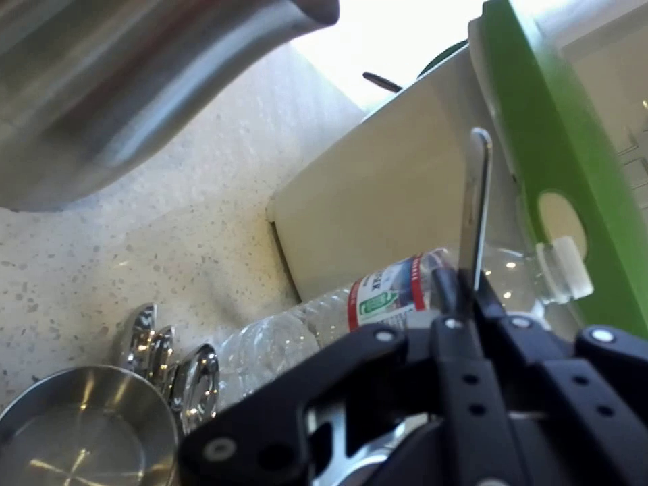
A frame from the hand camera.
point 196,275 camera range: 29.5 cm
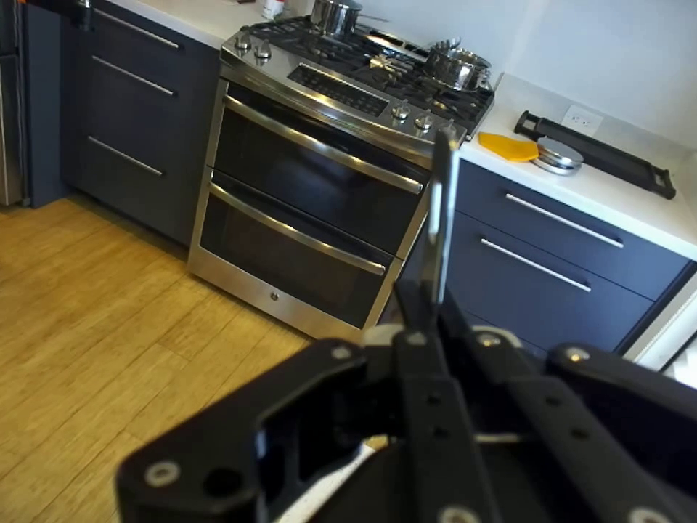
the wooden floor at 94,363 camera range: 165.4 cm
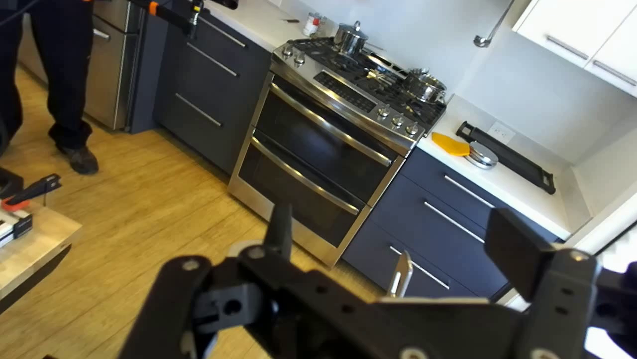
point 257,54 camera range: 181.4 cm
